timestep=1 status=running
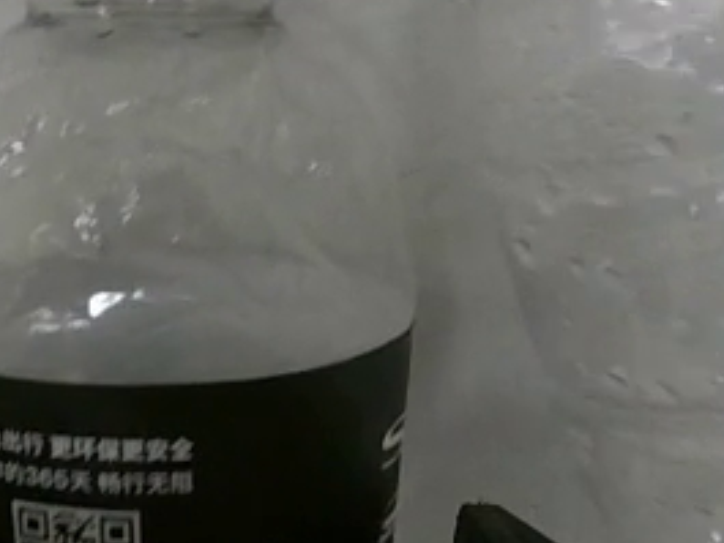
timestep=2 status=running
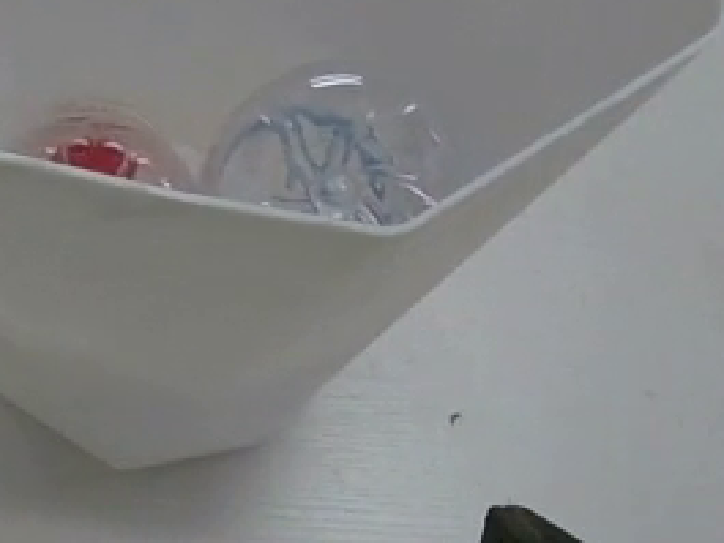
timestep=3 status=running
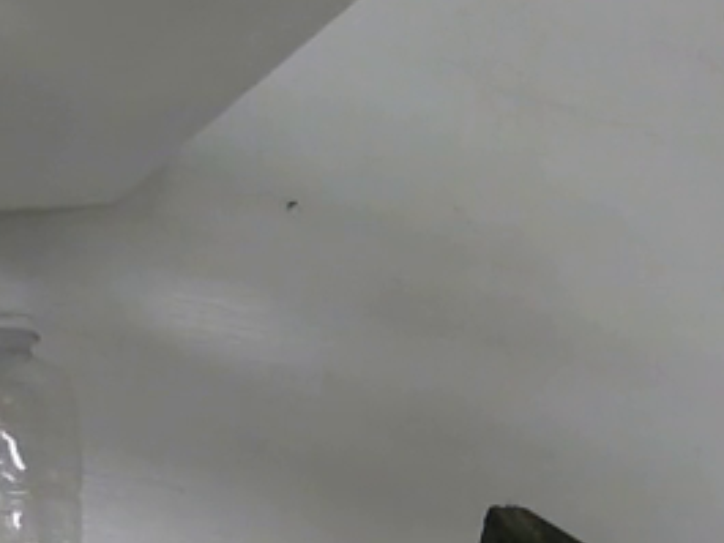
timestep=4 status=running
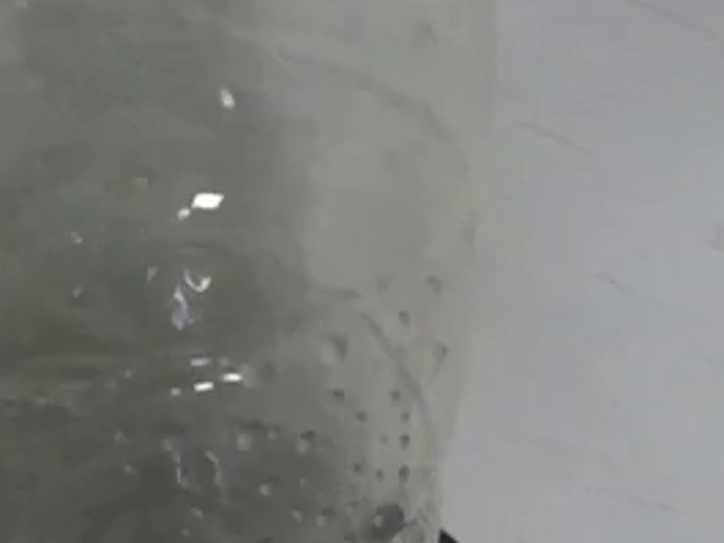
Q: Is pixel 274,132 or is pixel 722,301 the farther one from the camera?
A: Pixel 722,301 is farther.
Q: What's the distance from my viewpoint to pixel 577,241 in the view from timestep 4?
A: 15.4cm.
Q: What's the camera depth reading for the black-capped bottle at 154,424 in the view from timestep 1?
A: It's 10.7cm away.
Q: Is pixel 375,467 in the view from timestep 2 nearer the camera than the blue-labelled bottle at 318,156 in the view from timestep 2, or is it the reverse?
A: Pretty sure it's the blue-labelled bottle at 318,156 in the view from timestep 2.
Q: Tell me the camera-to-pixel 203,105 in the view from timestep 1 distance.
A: Looks like 11.8cm.
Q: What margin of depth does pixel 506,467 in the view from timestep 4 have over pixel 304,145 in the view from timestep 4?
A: Something like 3.9cm.
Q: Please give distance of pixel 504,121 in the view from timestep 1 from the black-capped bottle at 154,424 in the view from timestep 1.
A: I'd say 6.8cm.
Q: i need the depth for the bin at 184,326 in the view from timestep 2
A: Approximately 24.3cm.
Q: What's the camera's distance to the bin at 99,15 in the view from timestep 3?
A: The camera is 28.8cm from the bin at 99,15 in the view from timestep 3.
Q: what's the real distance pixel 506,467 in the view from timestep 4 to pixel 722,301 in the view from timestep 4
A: It's about 4.0cm.
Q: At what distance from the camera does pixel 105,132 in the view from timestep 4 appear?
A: Pixel 105,132 in the view from timestep 4 sits about 12.3cm away.
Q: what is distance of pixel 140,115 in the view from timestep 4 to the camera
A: Depth: 12.4cm.
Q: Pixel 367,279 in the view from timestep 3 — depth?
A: The depth is 55.2cm.
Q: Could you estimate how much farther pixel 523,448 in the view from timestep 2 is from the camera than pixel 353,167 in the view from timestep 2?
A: Close to 18.3cm.
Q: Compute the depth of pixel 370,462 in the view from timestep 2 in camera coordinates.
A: Close to 47.3cm.
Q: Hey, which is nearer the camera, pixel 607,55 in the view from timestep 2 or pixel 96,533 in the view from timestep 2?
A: Pixel 607,55 in the view from timestep 2 is closer.
